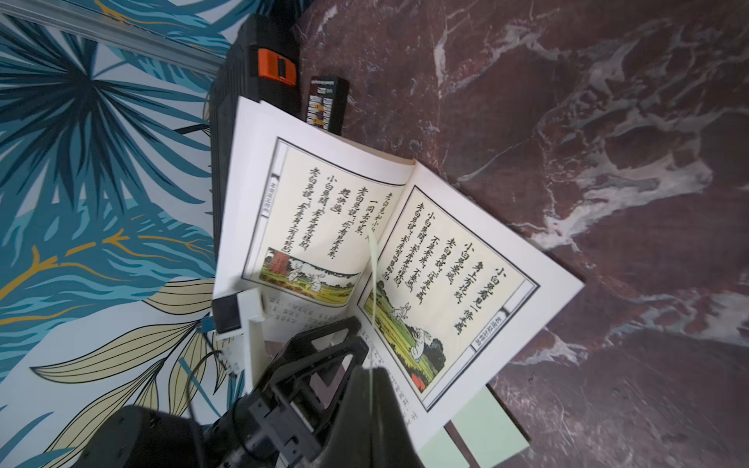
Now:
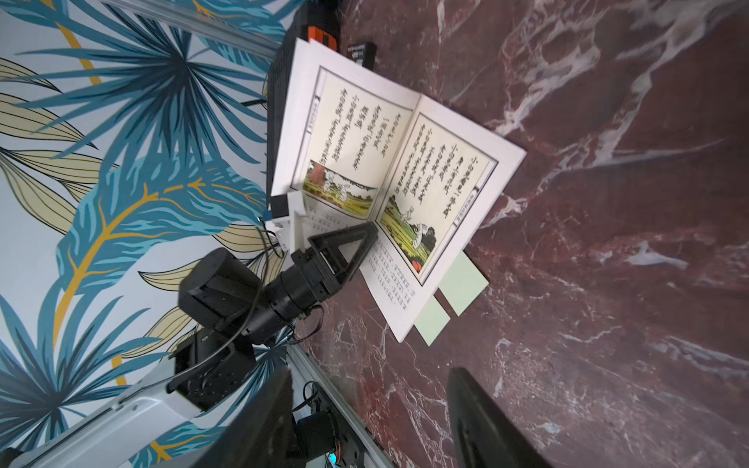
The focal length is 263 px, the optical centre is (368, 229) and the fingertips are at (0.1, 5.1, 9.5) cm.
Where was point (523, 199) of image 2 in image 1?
[581, 346]
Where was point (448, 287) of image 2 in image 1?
[466, 427]
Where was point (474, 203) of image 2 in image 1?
[503, 330]
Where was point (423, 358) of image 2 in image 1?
out of view
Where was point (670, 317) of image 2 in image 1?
out of view
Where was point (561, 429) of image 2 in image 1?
out of view
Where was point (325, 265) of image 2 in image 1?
[300, 421]
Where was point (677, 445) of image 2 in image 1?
out of view
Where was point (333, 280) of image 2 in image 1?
[312, 442]
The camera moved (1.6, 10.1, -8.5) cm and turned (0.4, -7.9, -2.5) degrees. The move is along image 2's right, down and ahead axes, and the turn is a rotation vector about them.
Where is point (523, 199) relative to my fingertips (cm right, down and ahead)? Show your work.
Match in image 1: (581, 346)
Lens distortion: small
Corrected for the turn = (581, 346) rotated by (-0.4, 7.9, 2.5) degrees = (644, 376)
Parallax in y = 376 - 199 = 177 px
Pixels from centre = 376 - 229 = 147 px
Depth = (focal length * move down - pixels from centre * move ahead) / parallax = (263 * 10.1 - 147 * (-8.5)) / 177 = (2656.3 - (-1249.5)) / 177 = 3905.8 / 177 = 22.1 cm
Right of the camera = (x - centre x) * depth / focal length = (523 - 368) * 22.1 / 263 = 13.0 cm
Down from the camera = (y - centre y) * depth / focal length = (199 - 229) * 22.1 / 263 = -2.5 cm
Offset = (right, down, depth) - fingertips = (13.0, -2.5, 22.1) - (0.1, 5.1, 9.5) = (12.9, -7.6, 12.6) cm
Between the fingers? no
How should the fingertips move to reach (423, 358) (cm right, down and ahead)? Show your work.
Match in image 1: out of view, so can't triangulate
Depth by eye ~ 32.6 cm
Right of the camera ~ 6.9 cm
Down from the camera ~ 15.0 cm
Offset = (right, down, depth) - fingertips = (6.9, 15.0, 32.6) - (0.1, 5.1, 9.5) = (6.8, 9.9, 23.1) cm
Between the fingers? no
